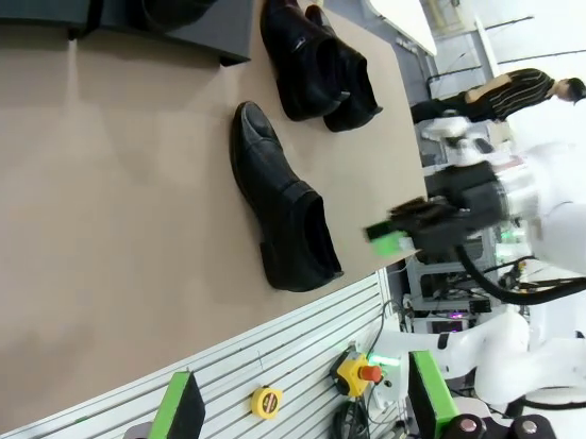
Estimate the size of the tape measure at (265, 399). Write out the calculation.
True size ≈ 5.9 cm
Opposite edges: (261, 418), (268, 387)
Apparent size = √((268 - 261)² + (418 - 387)²) = 32 px
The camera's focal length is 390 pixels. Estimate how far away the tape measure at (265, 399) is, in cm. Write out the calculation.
Distance = focal length · true size / apparent size = 390 · 5.9 / 32 = 71.9 cm
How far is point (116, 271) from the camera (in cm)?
37.5
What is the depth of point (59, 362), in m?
0.316
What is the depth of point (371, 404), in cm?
96.3
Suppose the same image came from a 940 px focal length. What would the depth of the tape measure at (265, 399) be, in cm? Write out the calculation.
Distance = focal length · true size / apparent size = 940 · 5.9 / 32 = 173.3 cm
